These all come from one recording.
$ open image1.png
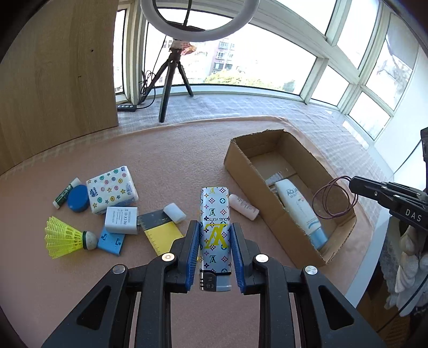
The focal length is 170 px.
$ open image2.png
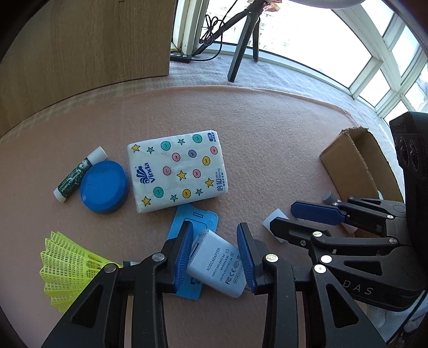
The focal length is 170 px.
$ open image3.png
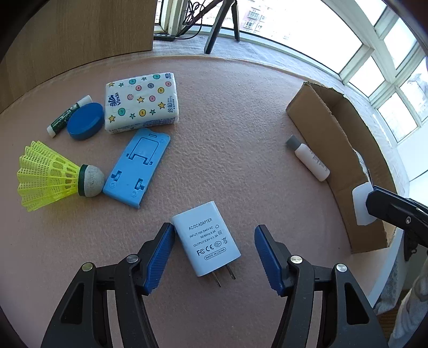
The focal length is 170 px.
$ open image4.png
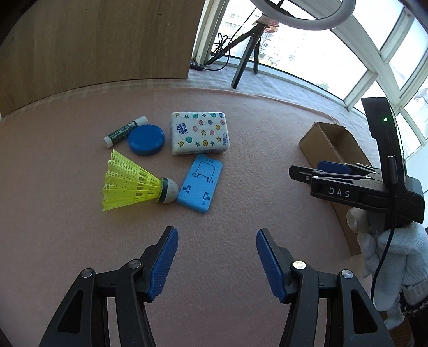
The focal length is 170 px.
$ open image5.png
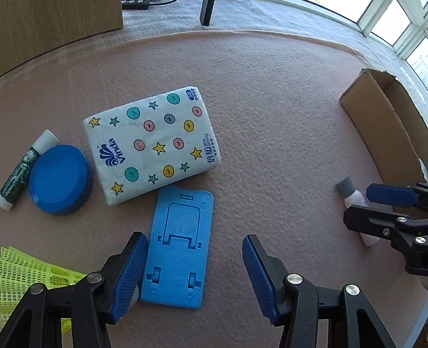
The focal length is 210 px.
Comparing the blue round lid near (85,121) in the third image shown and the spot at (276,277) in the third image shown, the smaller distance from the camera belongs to the spot at (276,277) in the third image shown.
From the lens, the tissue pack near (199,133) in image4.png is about 8.4 inches away.
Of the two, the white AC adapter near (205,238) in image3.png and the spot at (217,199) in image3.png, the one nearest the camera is the white AC adapter near (205,238) in image3.png.
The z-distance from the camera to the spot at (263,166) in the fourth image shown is 10.1 inches.
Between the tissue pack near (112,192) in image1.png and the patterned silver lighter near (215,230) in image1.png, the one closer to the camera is the patterned silver lighter.
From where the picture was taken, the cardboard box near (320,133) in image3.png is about 7.1 inches away.
